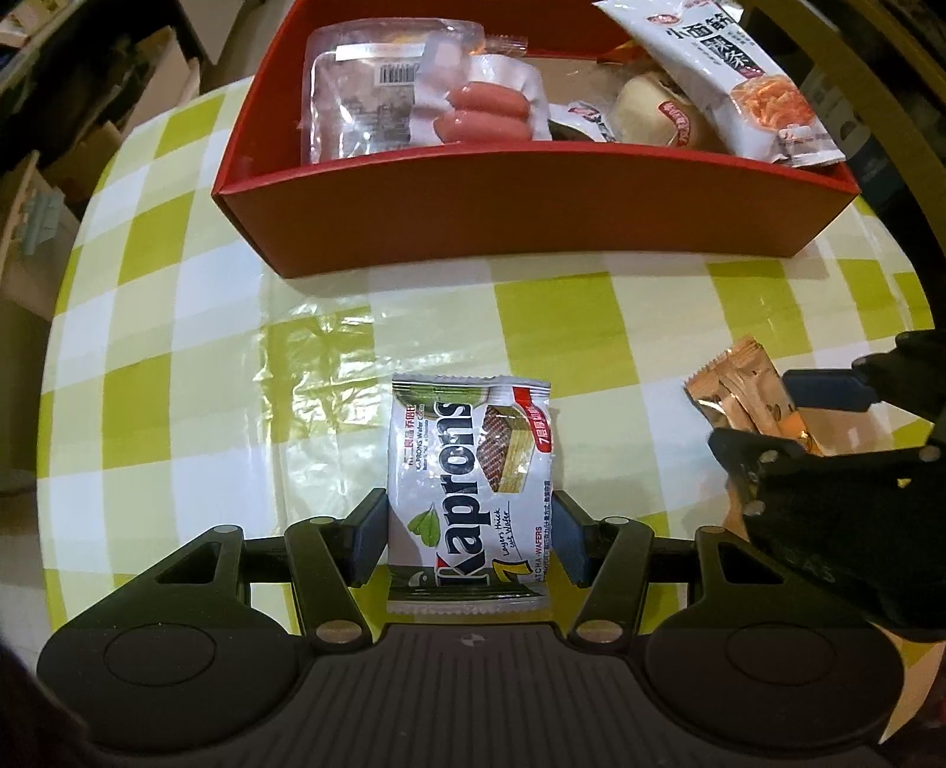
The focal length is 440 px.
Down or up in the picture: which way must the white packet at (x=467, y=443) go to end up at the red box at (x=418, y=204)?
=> Up.
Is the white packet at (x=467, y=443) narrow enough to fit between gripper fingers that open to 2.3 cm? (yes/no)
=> No.
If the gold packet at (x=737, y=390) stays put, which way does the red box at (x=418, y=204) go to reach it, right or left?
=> Right.
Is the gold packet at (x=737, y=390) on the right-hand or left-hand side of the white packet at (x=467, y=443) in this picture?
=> Right.
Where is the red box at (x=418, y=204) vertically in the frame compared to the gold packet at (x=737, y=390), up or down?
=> Up.
